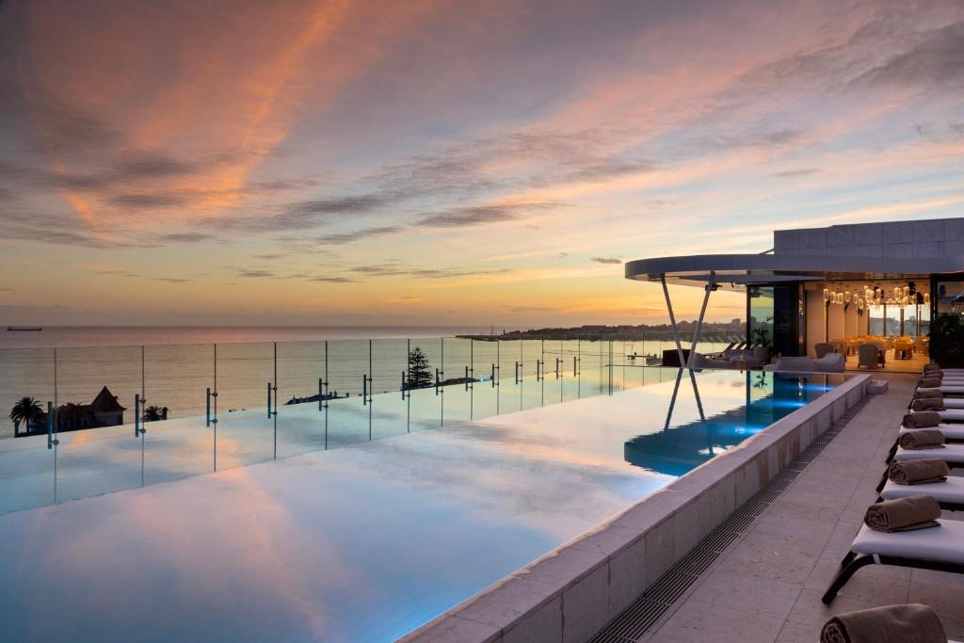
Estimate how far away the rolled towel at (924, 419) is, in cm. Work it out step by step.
Edges: (902, 422), (941, 420)
Real span: about 38.8 cm
Span in the image = sqrt((941 - 902)^2 + (422 - 420)^2) = 39 px
Focal length: about 630 px
Distance from the camera = focal length * real span / span in the image = 630 * 38.8 / 39 = 626.8 cm
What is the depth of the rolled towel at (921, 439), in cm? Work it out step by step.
Edges: (897, 442), (944, 437)
Real span: about 39.5 cm
Span in the image = sqrt((944 - 897)^2 + (442 - 437)^2) = 47 px
Distance from the camera = focal length * real span / span in the image = 630 * 39.5 / 47 = 529.5 cm
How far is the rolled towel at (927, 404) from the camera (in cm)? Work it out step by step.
Edges: (910, 405), (944, 404)
Real span: about 39.7 cm
Span in the image = sqrt((944 - 910)^2 + (405 - 404)^2) = 34 px
Distance from the camera = focal length * real span / span in the image = 630 * 39.7 / 34 = 735.6 cm
